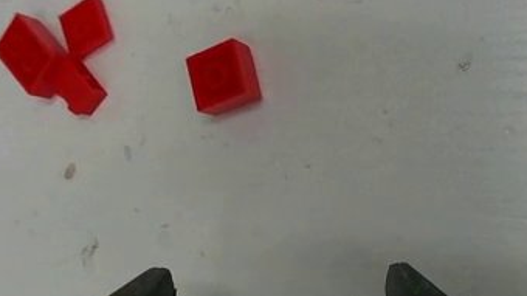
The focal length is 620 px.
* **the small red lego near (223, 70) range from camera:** 17 cm.
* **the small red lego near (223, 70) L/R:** Left.
